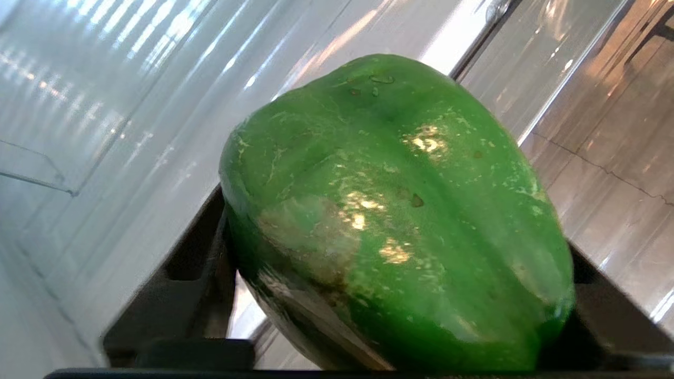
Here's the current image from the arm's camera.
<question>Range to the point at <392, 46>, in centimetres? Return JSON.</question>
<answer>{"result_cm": 24.5}</answer>
